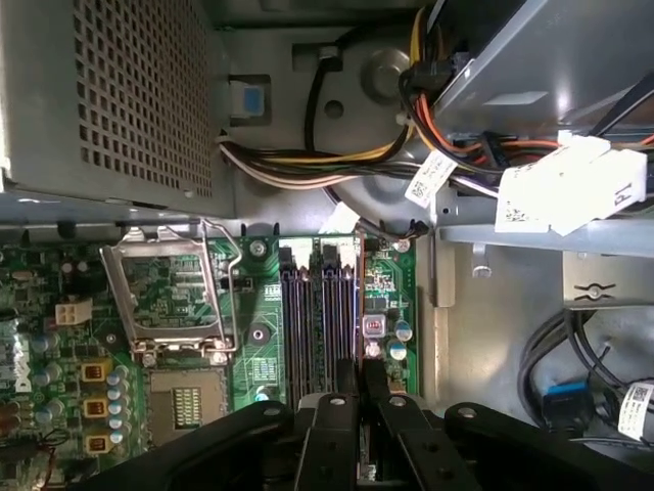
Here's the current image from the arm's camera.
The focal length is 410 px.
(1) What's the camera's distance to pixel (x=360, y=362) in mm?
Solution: 163
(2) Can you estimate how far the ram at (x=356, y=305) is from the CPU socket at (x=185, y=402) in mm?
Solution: 101
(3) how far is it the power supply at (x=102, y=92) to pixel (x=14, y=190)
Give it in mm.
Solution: 35
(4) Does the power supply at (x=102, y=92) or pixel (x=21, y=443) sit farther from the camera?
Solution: pixel (x=21, y=443)
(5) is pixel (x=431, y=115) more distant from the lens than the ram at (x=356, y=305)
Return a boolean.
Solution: False
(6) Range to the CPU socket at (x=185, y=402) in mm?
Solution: 206
